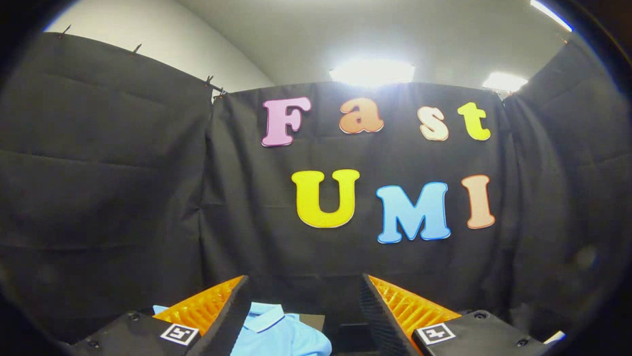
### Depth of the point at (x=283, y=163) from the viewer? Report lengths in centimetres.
Approx. 109.8 centimetres

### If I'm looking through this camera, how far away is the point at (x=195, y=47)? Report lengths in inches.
Approx. 58.0 inches

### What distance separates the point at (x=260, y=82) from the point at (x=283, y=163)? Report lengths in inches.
Approx. 87.8 inches

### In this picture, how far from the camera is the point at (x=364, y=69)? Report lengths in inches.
Approx. 107.9 inches

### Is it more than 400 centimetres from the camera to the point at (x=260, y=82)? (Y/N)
N

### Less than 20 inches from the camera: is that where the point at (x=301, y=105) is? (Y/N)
N

